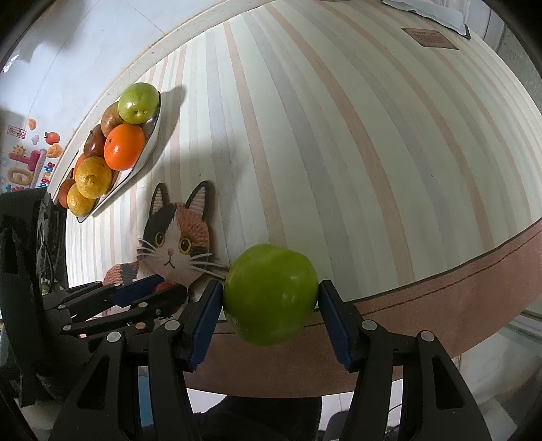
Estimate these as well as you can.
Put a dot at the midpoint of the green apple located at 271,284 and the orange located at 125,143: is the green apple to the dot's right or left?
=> right
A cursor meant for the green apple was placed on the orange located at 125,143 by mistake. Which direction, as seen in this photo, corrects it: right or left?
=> right
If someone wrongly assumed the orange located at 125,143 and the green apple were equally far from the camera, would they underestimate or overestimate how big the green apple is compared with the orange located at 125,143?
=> overestimate
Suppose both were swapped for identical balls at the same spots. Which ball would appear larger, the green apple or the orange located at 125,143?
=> the green apple
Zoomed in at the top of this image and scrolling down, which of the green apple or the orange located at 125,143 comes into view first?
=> the orange
